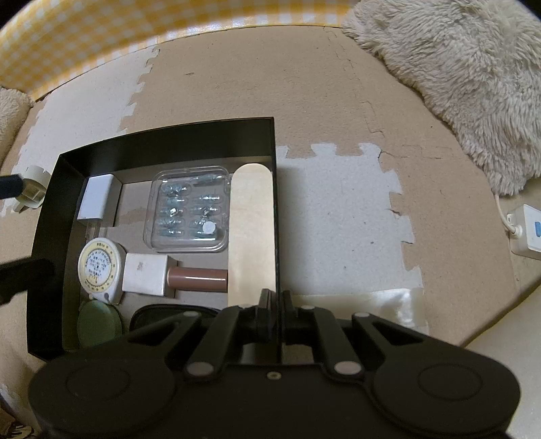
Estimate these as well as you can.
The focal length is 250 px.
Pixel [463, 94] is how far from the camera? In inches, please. 7.2 in.
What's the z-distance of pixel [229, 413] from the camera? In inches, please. 1.6 in.
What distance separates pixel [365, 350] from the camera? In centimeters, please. 7.0 cm.
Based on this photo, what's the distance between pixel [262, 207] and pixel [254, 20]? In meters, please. 0.357 m.
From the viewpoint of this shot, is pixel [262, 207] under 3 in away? No.
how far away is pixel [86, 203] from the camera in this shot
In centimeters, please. 18.7 cm.
